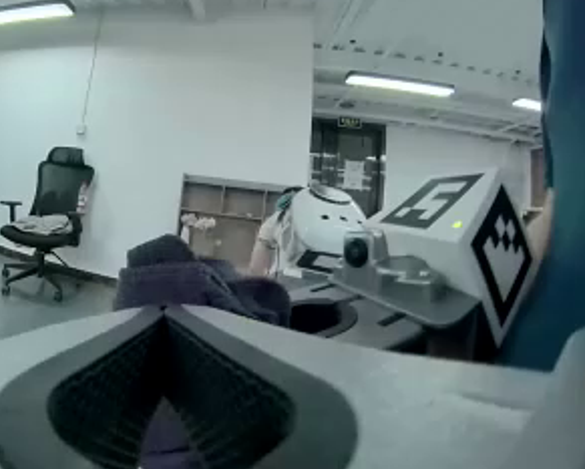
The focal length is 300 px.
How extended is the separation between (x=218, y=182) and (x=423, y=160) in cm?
401.4

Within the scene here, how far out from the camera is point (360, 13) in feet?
7.768

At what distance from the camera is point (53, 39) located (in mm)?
1838

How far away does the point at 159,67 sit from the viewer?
2097 mm

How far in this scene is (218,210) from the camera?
222.0 centimetres

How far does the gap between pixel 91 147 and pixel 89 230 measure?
72.7 cm

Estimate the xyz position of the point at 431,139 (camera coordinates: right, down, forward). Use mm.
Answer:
(2349, -1425, 5064)

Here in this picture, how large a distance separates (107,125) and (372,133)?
4.068m

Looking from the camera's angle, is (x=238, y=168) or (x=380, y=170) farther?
(x=380, y=170)

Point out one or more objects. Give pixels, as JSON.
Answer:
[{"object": "cloth", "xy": [193, 278]}]

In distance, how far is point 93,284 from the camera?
2.200 m

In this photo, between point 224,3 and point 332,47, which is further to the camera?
point 332,47

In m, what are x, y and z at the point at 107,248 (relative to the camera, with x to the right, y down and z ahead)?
(-1.476, 0.180, 2.207)

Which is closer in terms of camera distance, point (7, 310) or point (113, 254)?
point (7, 310)

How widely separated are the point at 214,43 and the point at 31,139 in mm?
1936

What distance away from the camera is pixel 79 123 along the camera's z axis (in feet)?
6.634

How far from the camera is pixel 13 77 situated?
1.799 meters

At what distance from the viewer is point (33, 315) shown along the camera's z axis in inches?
56.01
